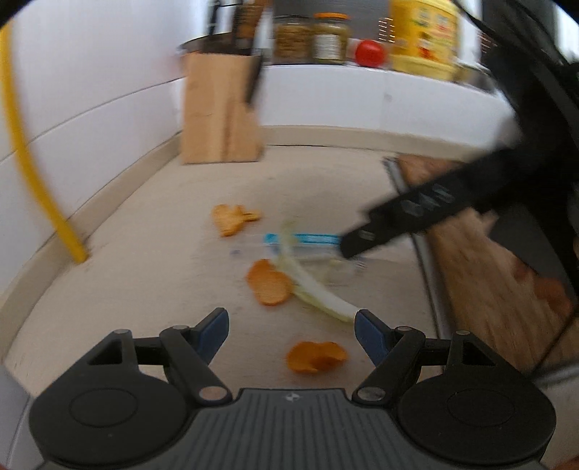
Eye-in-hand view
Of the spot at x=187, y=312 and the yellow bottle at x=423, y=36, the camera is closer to the spot at x=187, y=312.
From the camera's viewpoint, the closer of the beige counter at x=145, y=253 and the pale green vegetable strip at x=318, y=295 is the pale green vegetable strip.
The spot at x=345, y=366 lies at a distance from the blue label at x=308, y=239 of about 135 mm.
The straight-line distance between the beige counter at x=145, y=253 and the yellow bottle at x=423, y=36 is 559 mm.
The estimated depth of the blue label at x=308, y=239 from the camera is 273 mm.
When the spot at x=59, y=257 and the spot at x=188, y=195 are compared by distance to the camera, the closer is the spot at x=59, y=257.
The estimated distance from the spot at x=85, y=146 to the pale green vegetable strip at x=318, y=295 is 374 mm.
